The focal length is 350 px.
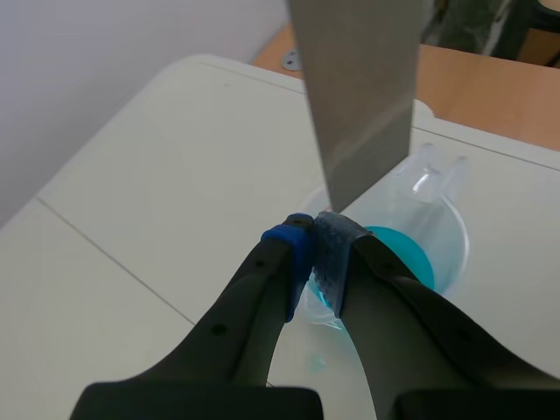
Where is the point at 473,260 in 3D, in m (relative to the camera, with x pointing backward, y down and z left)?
(-0.252, 0.032, -0.141)

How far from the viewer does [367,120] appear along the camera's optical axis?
12.1cm

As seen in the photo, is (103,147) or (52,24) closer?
(103,147)

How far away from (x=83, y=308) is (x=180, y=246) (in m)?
0.102

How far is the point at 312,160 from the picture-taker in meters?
0.335

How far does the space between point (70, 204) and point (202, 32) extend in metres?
0.461

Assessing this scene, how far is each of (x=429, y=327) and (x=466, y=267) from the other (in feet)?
0.692

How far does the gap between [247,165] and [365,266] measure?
0.270m

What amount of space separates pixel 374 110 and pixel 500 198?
0.209 metres

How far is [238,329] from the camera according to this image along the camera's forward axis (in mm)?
70

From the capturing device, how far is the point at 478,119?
1.840ft

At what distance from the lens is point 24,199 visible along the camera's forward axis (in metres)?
0.524

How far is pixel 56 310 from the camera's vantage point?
1.025ft

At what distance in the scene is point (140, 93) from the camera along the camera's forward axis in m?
0.463

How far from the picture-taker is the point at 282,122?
372 mm

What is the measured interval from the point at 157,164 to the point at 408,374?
36.0 cm

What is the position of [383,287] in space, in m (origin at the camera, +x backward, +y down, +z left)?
(-0.085, 0.018, -0.025)

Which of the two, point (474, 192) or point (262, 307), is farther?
point (474, 192)

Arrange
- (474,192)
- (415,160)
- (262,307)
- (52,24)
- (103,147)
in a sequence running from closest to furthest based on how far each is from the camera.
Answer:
1. (262,307)
2. (415,160)
3. (474,192)
4. (103,147)
5. (52,24)

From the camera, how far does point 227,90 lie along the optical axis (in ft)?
1.395

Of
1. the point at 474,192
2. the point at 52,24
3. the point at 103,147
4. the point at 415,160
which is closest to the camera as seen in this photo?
the point at 415,160

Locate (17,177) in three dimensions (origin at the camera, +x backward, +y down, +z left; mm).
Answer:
(-506, -59, 395)

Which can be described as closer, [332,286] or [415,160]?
[332,286]
